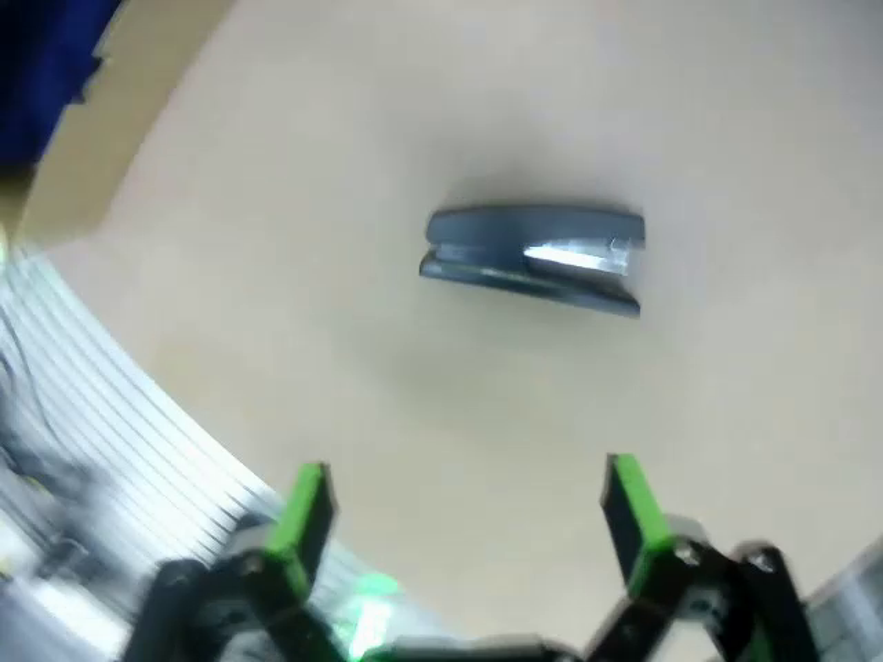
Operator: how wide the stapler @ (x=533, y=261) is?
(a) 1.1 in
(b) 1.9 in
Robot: (b)
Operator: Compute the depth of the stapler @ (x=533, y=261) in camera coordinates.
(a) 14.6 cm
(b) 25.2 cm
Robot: (b)
